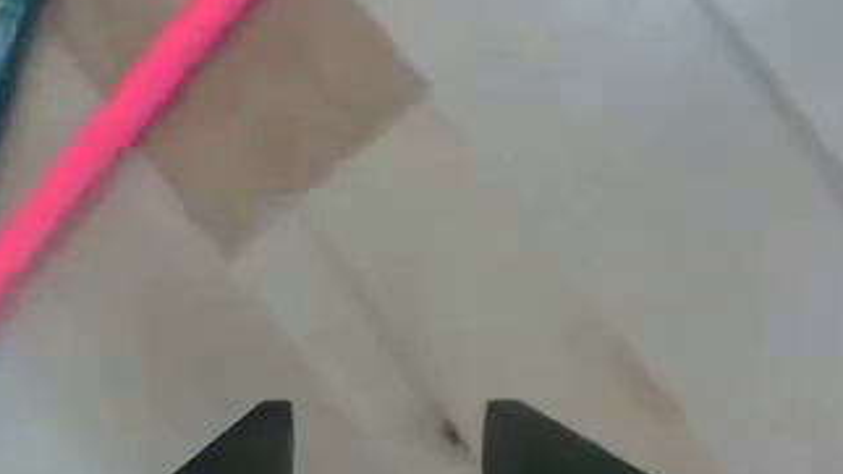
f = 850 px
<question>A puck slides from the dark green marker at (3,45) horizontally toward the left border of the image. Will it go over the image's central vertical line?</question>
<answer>no</answer>
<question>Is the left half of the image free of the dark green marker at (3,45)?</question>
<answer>no</answer>
